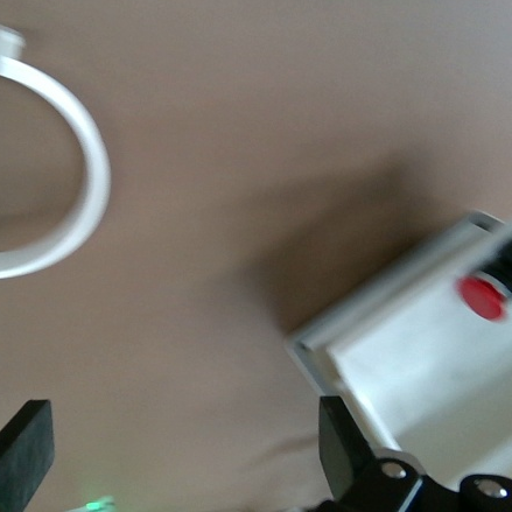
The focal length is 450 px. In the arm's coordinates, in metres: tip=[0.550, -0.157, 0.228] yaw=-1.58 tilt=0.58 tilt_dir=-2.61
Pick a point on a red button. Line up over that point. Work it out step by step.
Red button: pixel (484, 299)
Where the gripper would land: (106, 167)
Error right in the image ≈ 0.312 m
Error up in the image ≈ -0.140 m
Image right, in the arm's axes = (cos(yaw), sin(yaw)) = (cos(-1.58), sin(-1.58)) = (-0.009, -1.000)
Image up, in the arm's axes = (-sin(yaw), cos(yaw)) = (1.000, -0.009)
Move = error right · image right + error up · image up = 0.312 · (-0.009, -1.000) + (-0.140) · (1.000, -0.009) = (-0.143, -0.311) m
New position = tip + move = (0.550, -0.157) + (-0.143, -0.311) = (0.407, -0.468) m
Length of the move = √((-0.143)² + (-0.311)²) = 0.342 m
Lined up already (within 0.02 m)? 0.342 ≥ 0.02, so no
